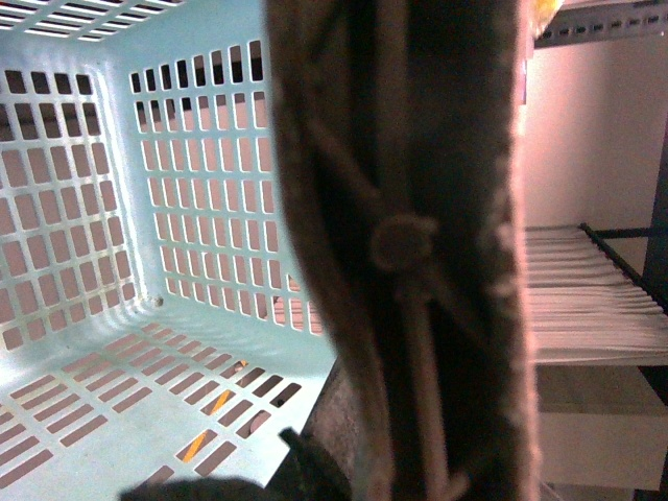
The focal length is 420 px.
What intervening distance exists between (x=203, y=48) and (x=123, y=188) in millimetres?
126

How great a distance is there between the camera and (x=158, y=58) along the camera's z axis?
27.4 centimetres

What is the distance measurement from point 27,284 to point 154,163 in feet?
0.393

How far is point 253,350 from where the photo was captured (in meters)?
0.299

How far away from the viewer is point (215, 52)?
0.284 metres

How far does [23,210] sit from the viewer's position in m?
0.267

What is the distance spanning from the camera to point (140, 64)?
282mm

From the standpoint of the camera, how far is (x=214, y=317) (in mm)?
331

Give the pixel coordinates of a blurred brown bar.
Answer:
(419, 252)

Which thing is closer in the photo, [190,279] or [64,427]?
[64,427]

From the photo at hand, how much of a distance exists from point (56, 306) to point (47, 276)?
0.077 feet

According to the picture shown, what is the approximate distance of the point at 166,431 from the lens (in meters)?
0.240

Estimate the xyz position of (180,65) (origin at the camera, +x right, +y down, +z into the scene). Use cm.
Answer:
(-10.3, -12.8, 27.7)

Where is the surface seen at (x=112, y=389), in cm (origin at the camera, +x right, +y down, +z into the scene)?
(-14.6, 8.8, 27.2)

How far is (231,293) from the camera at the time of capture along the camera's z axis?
330mm

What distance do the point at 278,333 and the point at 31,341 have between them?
17.1 centimetres
